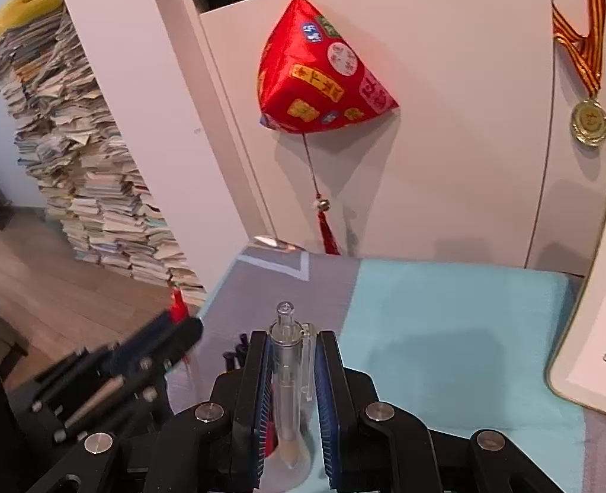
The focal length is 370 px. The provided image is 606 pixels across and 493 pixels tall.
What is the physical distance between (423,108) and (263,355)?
48.2cm

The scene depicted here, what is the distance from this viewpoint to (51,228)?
1946mm

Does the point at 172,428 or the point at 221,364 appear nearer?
the point at 172,428

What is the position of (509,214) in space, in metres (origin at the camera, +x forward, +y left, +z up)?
(0.542, -0.347, 0.053)

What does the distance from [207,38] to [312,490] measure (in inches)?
24.92

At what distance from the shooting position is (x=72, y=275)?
1.496 metres

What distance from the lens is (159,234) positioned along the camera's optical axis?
1.055 m

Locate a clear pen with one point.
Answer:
(286, 377)

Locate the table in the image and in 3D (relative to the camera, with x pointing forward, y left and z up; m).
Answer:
[443, 329], at (0.342, -0.142, -0.083)

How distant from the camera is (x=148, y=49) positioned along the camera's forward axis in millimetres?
502

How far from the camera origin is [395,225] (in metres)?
0.661

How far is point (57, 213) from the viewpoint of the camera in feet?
4.309

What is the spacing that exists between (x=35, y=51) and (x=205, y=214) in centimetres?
91.1

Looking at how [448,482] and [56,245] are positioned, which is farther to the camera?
[56,245]

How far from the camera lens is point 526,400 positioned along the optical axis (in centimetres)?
26.1

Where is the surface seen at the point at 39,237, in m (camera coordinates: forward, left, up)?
(1.912, 1.692, 0.057)

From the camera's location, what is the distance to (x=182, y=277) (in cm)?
116.0

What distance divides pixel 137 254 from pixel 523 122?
123.6 centimetres

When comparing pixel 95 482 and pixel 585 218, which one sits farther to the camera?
pixel 585 218
